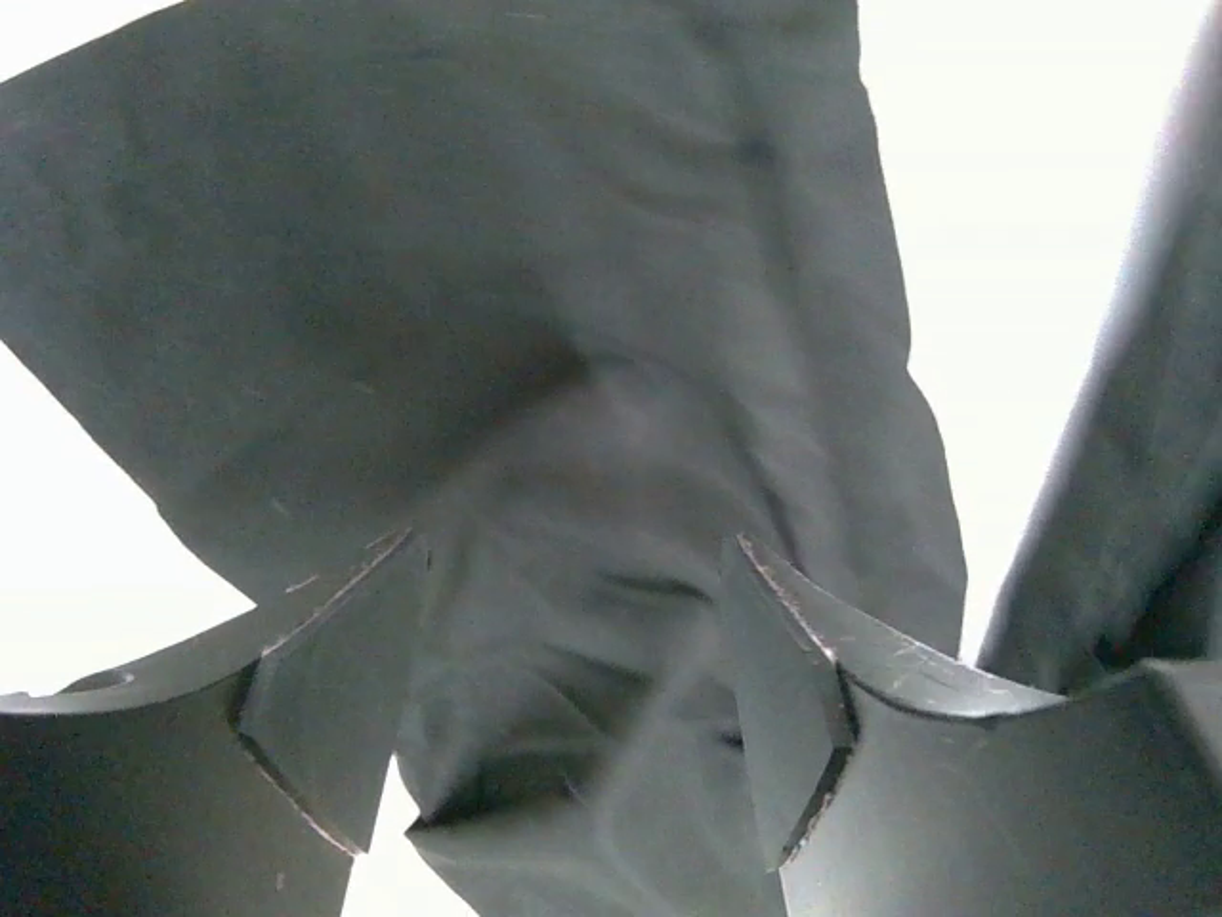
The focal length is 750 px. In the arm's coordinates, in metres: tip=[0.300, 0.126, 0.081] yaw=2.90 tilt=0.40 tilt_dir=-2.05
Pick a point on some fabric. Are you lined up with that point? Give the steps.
Fabric: pixel (527, 281)
Where the gripper would land: (562, 418)
Gap right in the picture ≈ -0.008 m
Gap up in the picture ≈ 0.037 m
Picture right, in the arm's axes = (cos(yaw), sin(yaw)) = (cos(2.90), sin(2.90)) = (-0.971, 0.239)
Picture up, in the arm's axes = (-sin(yaw), cos(yaw)) = (-0.239, -0.971)
Move = gap right × picture right + gap up × picture up = -0.008 × (-0.971, 0.239) + 0.037 × (-0.239, -0.971) = (-0.001, -0.038) m
Target = tip + move = (0.300, 0.126) + (-0.001, -0.038) = (0.299, 0.088) m
Length of the move = √((-0.001)² + (-0.038)²) = 0.038 m
Lined up (within 0.02 m)? 0.038 ≥ 0.02, so no
